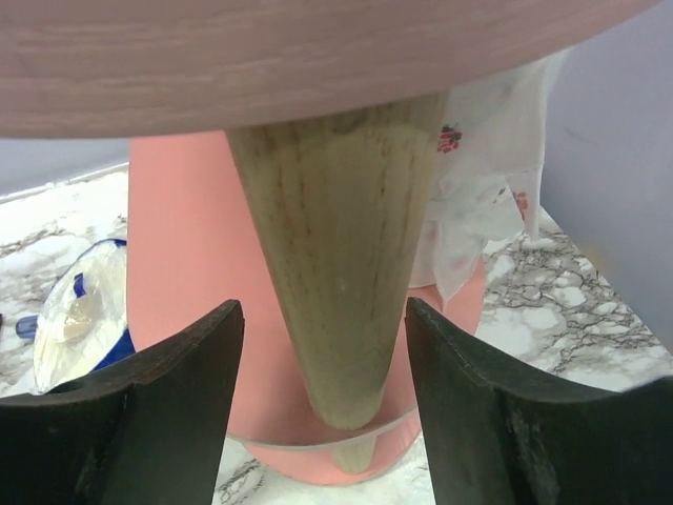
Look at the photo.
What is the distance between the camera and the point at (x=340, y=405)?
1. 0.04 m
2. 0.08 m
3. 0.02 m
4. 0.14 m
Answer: 4
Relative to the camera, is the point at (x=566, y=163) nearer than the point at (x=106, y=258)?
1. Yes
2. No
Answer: 2
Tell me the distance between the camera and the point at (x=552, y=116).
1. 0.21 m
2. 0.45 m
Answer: 2
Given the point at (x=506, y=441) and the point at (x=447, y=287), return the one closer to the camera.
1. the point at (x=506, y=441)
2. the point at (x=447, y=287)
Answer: 1
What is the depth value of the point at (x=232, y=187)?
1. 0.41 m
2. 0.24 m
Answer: 2
